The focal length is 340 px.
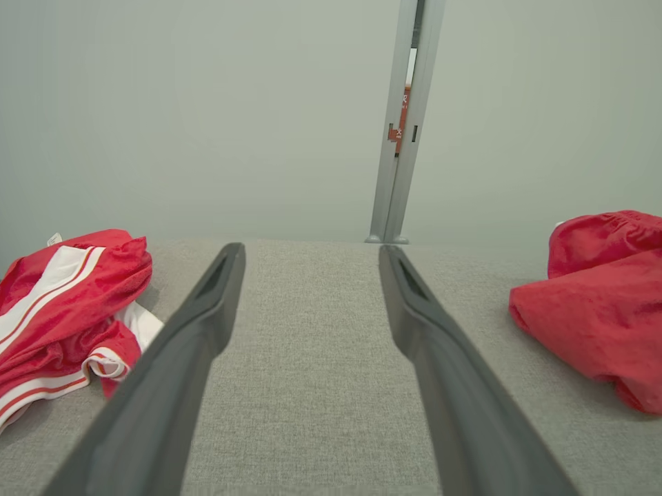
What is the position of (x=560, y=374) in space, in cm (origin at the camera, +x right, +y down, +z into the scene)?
(19.2, 10.6, 29.6)

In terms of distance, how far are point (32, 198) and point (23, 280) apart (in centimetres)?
51.6

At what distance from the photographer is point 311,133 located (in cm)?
70.1

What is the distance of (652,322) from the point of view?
0.251m

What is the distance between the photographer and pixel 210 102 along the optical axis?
2.144ft

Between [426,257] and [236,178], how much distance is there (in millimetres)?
458

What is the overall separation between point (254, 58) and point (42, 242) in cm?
67.4

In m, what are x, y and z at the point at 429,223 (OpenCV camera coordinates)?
(0.235, -0.059, 0.823)

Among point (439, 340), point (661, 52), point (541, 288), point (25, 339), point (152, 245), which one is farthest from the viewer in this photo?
point (661, 52)

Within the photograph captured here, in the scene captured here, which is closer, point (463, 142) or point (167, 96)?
point (167, 96)

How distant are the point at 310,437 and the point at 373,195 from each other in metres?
0.614

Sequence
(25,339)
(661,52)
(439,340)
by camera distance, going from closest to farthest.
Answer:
(439,340), (25,339), (661,52)

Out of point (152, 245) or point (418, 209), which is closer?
point (152, 245)

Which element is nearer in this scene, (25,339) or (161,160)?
(25,339)

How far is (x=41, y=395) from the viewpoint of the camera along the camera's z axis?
215 millimetres

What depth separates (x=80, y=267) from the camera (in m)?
0.292

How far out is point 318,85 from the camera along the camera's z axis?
2.165ft

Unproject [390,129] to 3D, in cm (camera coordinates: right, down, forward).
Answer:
(12.6, -25.2, 71.6)

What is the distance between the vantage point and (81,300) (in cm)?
25.9

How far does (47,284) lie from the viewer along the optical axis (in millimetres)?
277

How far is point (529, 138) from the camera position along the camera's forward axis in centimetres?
74.6

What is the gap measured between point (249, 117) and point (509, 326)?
23.12 inches

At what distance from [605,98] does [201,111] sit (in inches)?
33.05
